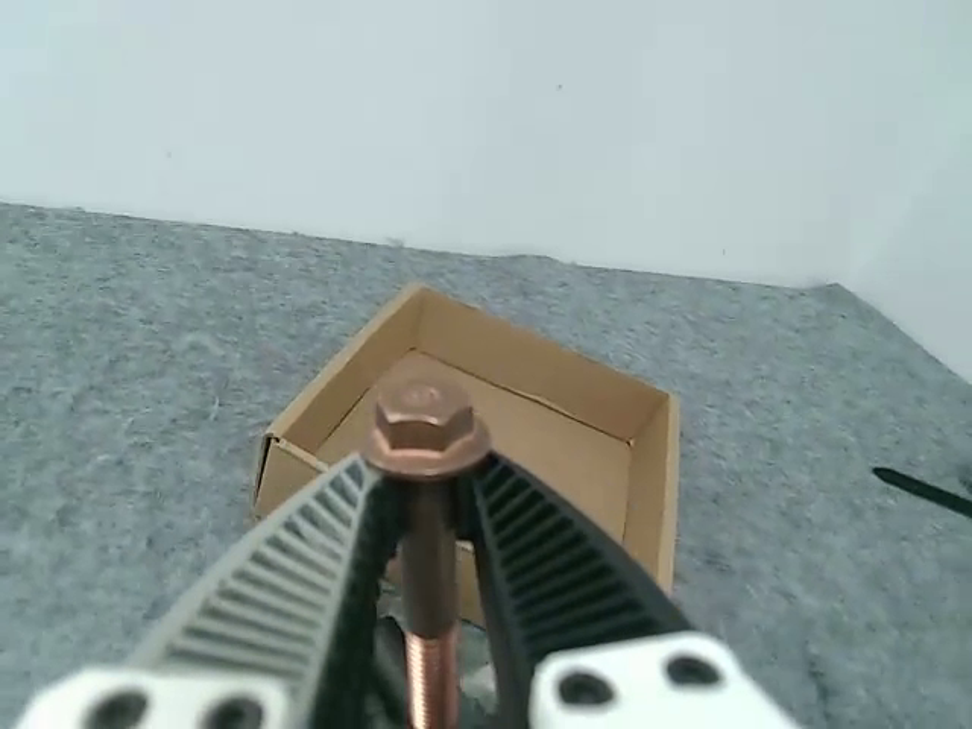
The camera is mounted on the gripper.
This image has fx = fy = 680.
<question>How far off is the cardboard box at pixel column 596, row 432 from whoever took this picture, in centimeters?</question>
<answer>38.4 cm</answer>
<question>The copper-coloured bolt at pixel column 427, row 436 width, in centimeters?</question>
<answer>1.9 cm</answer>
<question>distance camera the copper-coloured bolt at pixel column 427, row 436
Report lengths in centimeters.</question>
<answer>10.7 cm</answer>
